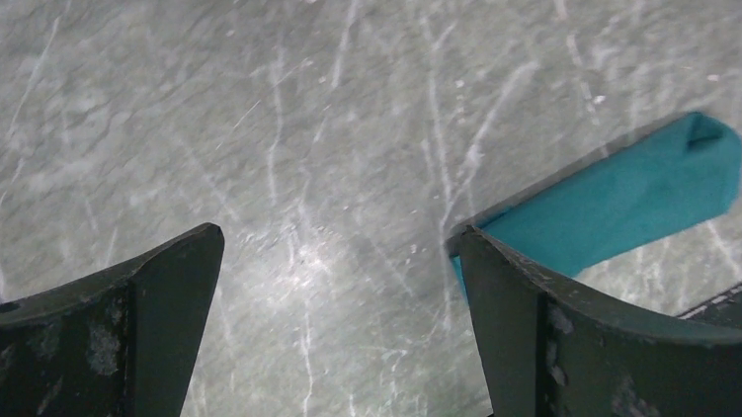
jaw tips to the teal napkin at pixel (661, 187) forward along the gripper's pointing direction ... 0.151 m
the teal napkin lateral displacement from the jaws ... 0.270 m to the right
